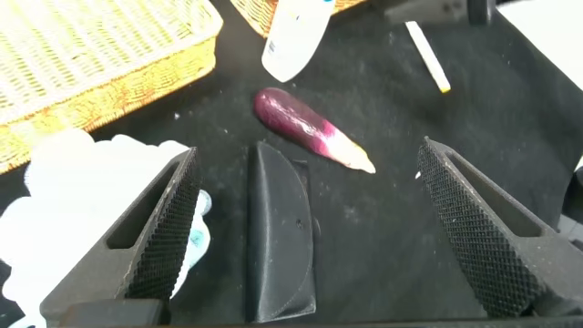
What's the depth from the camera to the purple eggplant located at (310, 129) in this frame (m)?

Around 0.340 m

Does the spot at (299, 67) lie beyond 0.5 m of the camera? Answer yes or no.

No

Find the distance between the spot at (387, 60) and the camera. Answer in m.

Around 0.471 m

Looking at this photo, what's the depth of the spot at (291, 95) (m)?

Around 0.355 m

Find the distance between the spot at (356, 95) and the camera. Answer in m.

Around 0.423 m

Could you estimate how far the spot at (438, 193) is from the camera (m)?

Around 0.114 m

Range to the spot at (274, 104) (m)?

Around 0.338 m

